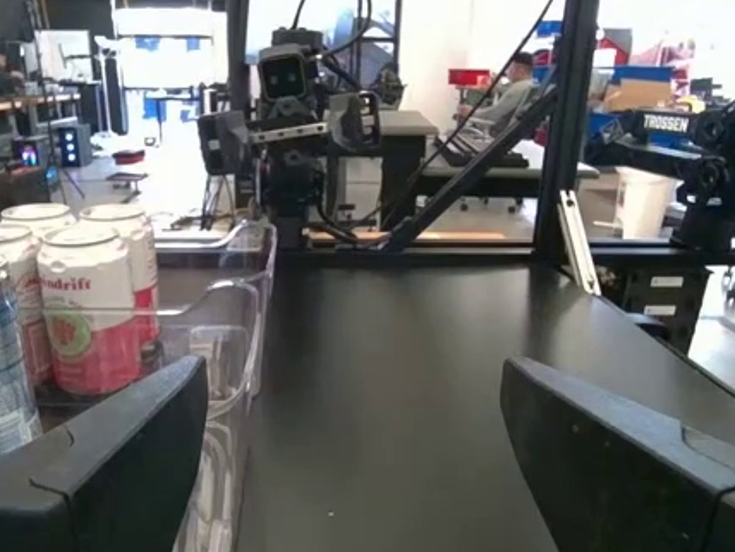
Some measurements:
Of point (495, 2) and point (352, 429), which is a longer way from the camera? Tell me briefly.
From the camera's viewpoint, the farther of point (495, 2) and point (352, 429) is point (495, 2).
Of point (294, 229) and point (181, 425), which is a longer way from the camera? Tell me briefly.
From the camera's viewpoint, the farther of point (294, 229) and point (181, 425) is point (294, 229).
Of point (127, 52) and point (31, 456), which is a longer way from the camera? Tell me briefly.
From the camera's viewpoint, the farther of point (127, 52) and point (31, 456) is point (127, 52).
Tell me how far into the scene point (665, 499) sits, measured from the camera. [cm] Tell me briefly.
Measured from the camera, point (665, 499) is 6.8 centimetres away.
